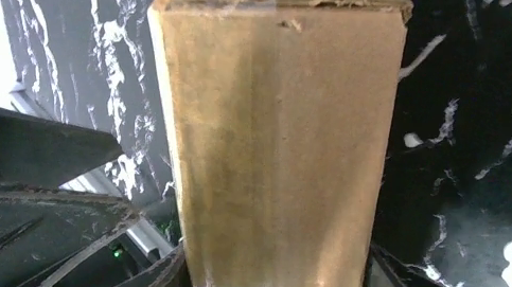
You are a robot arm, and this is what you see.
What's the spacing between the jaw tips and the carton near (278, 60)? about 7.9 cm
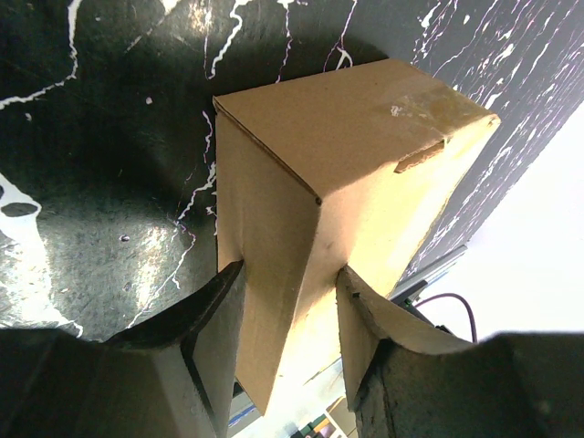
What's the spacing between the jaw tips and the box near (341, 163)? about 6.7 cm
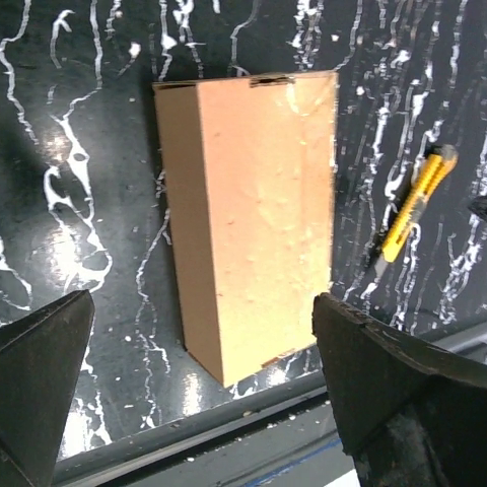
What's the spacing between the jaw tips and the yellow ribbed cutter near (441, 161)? about 34.3 cm
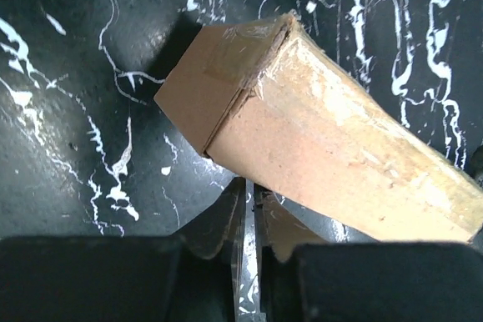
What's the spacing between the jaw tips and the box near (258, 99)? about 5.6 cm
